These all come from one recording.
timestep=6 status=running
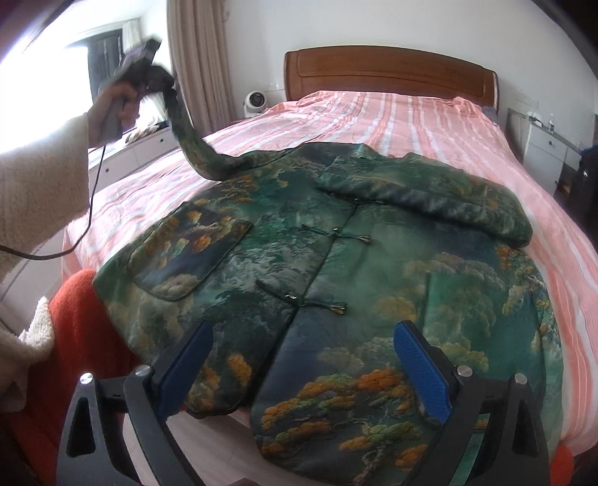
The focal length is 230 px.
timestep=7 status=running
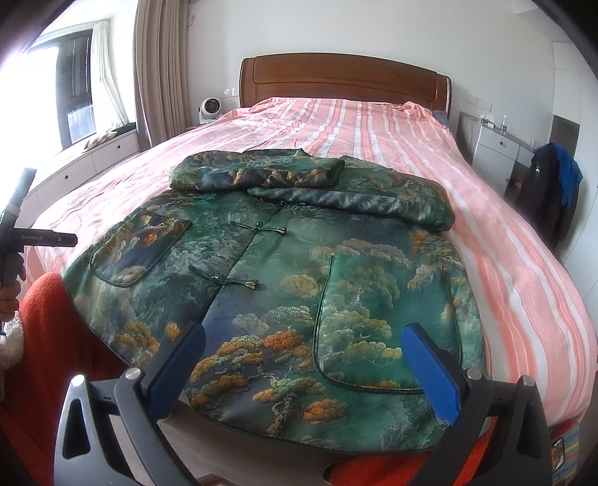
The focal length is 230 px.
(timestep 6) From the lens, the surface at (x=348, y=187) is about 315 millimetres away.
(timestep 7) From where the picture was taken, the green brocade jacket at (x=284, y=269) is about 237 millimetres away.
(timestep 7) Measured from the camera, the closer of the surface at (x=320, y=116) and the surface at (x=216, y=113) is the surface at (x=320, y=116).
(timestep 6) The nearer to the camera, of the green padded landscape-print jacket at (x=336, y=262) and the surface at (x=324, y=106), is the green padded landscape-print jacket at (x=336, y=262).
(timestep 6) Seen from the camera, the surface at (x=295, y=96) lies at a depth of 1616 millimetres.
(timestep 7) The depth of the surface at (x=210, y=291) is 217 millimetres.
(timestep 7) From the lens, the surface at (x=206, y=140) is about 822 millimetres away.
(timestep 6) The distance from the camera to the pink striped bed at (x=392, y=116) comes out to 1092 millimetres.
